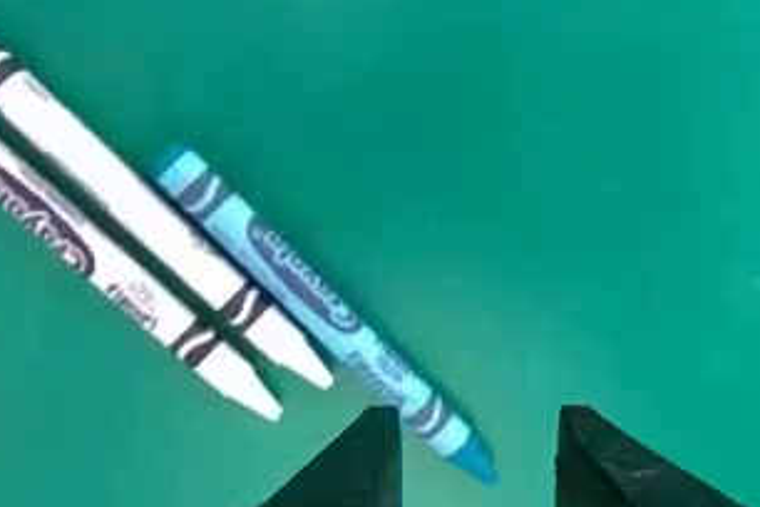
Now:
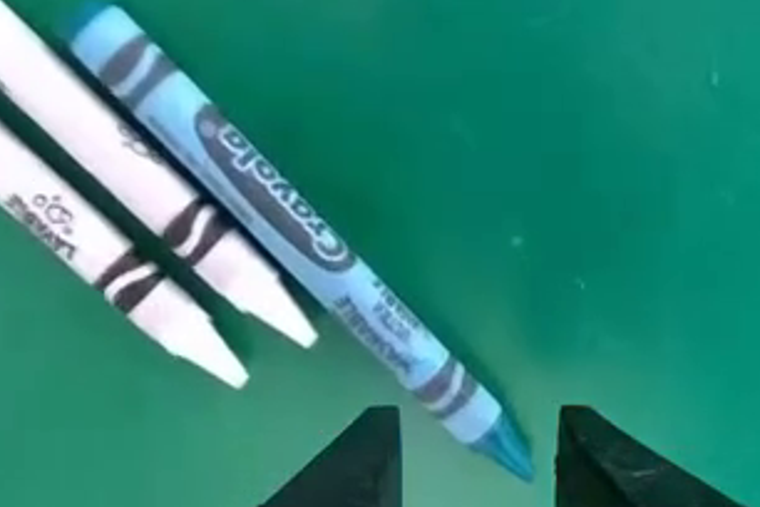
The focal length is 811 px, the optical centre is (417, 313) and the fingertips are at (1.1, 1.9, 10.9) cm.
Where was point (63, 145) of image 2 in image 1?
[149, 247]
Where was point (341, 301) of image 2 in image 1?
[352, 355]
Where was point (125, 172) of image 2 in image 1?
[194, 265]
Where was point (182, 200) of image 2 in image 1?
[236, 284]
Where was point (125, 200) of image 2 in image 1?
[194, 285]
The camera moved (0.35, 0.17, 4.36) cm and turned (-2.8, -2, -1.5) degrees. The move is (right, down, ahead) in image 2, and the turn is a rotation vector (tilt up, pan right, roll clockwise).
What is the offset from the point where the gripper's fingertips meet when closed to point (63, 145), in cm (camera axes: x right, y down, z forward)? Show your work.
In image 1: (149, 247)
Lens distortion: small
Without the rotation = (149, 247) rotated by (2.8, 2, 1.5) degrees = (181, 201)
Parallax in x = 181 - 63 = 118 px
Pixels from centre = 181 - 417 = -236 px
Depth = (focal length · move right - pixels from centre · move ahead) / parallax = (811 · 0.35 - (-236) · 4.36) / 118 = (283.85 - (-1028.96)) / 118 = 1312.81 / 118 = 11.1 cm
Right of the camera = (x - centre x) · depth / focal length = (63 - 417) · 11.1 / 811 = -4.8 cm
Down from the camera = (y - centre y) · depth / focal length = (145 - 313) · 11.1 / 811 = -2.3 cm
Offset = (right, down, depth) - fingertips = (-4.8, -2.3, 11.1) - (1.1, 1.9, 10.9) = (-5.9, -4.2, 0.2) cm
Would the fingertips close on that exact spot? no
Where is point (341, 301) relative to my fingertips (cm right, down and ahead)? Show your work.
In image 1: (352, 355)
Lens distortion: small
Without the rotation = (352, 355) rotated by (2.8, 2, 1.5) degrees = (380, 314)
Parallax in x = 380 - 341 = 39 px
Pixels from centre = 380 - 417 = -37 px
Depth = (focal length · move right - pixels from centre · move ahead) / parallax = (811 · 0.35 - (-37) · 4.36) / 39 = (283.85 - (-161.32)) / 39 = 445.17 / 39 = 11.4 cm
Right of the camera = (x - centre x) · depth / focal length = (341 - 417) · 11.4 / 811 = -1.1 cm
Down from the camera = (y - centre y) · depth / focal length = (301 - 313) · 11.4 / 811 = -0.2 cm
Offset = (right, down, depth) - fingertips = (-1.1, -0.2, 11.4) - (1.1, 1.9, 10.9) = (-2.2, -2.1, 0.5) cm
Would the fingertips close on that exact spot? maybe
